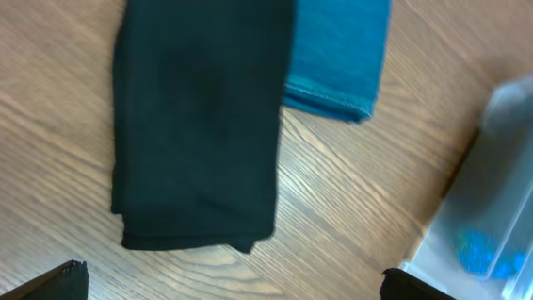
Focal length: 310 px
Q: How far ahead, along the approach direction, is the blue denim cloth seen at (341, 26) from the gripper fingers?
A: about 25.4cm
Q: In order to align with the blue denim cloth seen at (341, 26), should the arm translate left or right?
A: right
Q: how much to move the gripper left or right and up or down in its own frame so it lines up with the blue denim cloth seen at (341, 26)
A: 10.5cm right; 6.7cm up
